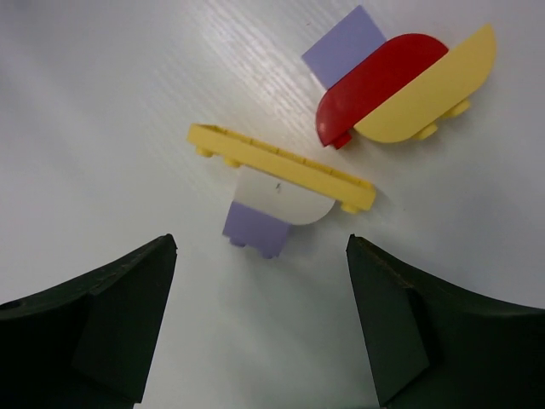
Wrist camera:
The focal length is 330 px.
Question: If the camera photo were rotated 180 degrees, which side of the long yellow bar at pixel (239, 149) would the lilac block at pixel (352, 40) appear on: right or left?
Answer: Left

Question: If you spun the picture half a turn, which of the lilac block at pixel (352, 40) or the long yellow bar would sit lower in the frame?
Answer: The lilac block

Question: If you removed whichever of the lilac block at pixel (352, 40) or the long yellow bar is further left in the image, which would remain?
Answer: The lilac block

